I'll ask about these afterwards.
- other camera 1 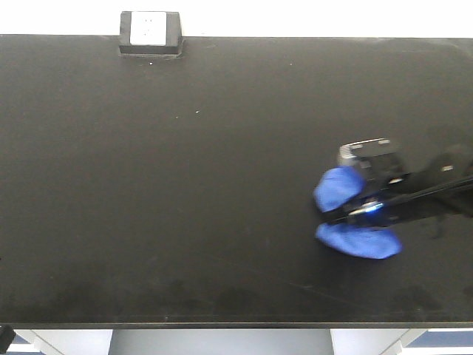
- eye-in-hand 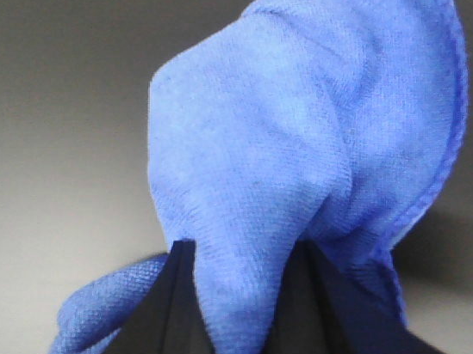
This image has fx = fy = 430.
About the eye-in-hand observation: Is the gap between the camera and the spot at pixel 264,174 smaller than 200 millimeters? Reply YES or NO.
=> YES.
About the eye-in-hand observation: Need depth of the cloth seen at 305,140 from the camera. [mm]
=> I'd say 112 millimeters.
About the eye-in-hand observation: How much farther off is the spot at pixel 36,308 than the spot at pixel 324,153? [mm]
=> Around 48 millimeters, I think.
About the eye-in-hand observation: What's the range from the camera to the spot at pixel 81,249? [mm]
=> 157 millimeters, roughly.
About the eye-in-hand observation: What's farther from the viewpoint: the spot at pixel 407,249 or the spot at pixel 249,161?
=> That's the spot at pixel 407,249.
